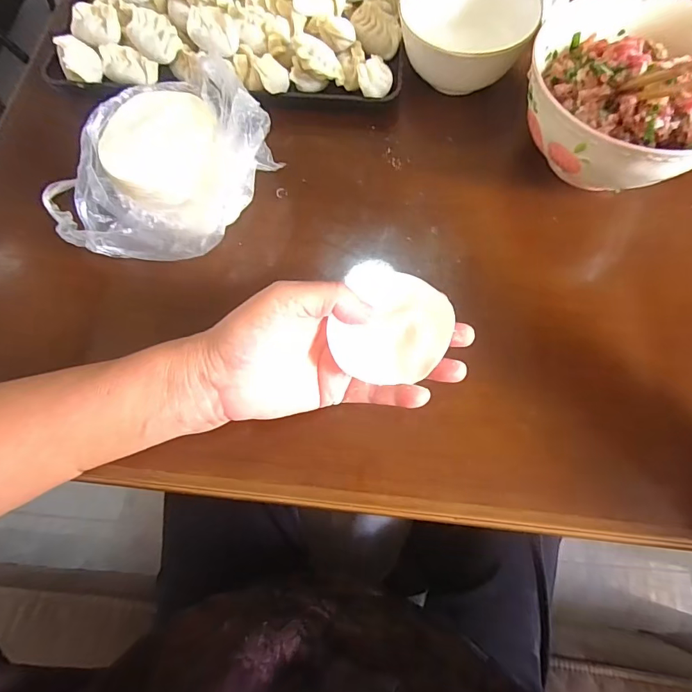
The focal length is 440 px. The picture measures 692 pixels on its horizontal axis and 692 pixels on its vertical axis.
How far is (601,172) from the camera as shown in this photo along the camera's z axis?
29.4 cm

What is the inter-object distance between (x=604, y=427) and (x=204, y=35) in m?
0.439

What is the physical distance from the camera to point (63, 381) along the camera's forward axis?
0.250 meters

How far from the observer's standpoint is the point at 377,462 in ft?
0.939

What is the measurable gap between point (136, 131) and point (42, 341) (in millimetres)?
236

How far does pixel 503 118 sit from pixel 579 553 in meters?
0.885

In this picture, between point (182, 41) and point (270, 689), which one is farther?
point (182, 41)

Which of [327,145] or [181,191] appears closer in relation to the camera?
[181,191]

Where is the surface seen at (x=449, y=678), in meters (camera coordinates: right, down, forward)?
(0.068, 0.219, 0.288)

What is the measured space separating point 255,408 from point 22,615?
21.67 inches

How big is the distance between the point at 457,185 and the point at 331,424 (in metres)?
0.223

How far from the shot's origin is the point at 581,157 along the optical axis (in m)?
0.295

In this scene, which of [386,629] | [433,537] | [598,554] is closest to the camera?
[386,629]

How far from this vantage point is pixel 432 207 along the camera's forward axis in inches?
13.85

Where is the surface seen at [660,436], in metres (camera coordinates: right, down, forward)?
(0.207, 0.059, 0.287)

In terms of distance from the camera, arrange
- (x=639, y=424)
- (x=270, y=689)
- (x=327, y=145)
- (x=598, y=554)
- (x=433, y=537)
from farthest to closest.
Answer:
(x=598, y=554) → (x=433, y=537) → (x=327, y=145) → (x=639, y=424) → (x=270, y=689)

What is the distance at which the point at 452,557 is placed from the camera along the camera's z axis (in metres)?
0.488

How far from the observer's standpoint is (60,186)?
0.354 metres

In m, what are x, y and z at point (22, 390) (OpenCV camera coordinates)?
(-0.186, 0.026, 0.250)

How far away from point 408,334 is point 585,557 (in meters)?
0.896

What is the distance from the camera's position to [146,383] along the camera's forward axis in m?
0.245

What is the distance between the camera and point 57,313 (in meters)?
0.424

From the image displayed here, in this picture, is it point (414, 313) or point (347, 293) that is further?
point (414, 313)
